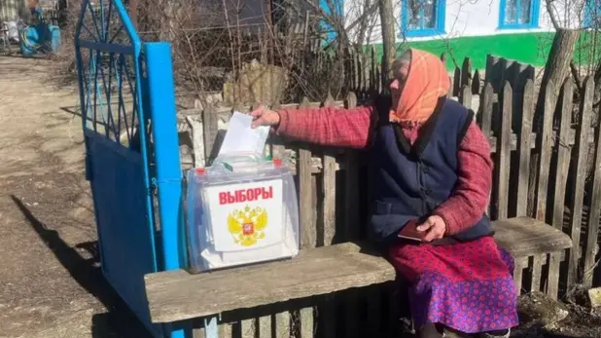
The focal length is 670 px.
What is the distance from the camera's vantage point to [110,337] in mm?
3767

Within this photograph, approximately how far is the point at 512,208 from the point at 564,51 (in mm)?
1149

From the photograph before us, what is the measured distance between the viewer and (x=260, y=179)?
2.84 meters

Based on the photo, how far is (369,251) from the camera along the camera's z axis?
3181 millimetres

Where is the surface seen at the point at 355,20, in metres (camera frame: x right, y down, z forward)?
(0.78, -2.09, 9.52)

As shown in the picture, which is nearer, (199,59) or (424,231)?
(424,231)

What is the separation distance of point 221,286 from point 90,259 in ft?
8.11

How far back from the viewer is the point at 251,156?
2.99 m

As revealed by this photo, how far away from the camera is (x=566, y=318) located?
392 cm

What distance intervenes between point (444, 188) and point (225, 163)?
39.0 inches

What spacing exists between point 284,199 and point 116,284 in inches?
63.4

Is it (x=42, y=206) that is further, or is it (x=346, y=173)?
(x=42, y=206)

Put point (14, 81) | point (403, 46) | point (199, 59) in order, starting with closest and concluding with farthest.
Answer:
point (199, 59) < point (403, 46) < point (14, 81)

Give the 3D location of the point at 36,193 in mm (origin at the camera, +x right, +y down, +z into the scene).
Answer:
(-2585, 238, 6590)

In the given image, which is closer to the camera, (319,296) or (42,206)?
(319,296)

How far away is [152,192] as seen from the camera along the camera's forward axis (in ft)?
9.91

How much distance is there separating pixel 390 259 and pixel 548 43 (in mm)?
13000

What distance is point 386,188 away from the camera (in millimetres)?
3098

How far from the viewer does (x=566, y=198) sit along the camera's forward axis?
4.27m

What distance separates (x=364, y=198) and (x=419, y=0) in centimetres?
999

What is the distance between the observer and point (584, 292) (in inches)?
160

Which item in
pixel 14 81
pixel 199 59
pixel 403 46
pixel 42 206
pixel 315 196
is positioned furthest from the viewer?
pixel 14 81

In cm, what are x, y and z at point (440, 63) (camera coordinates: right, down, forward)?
(62, -47, 300)
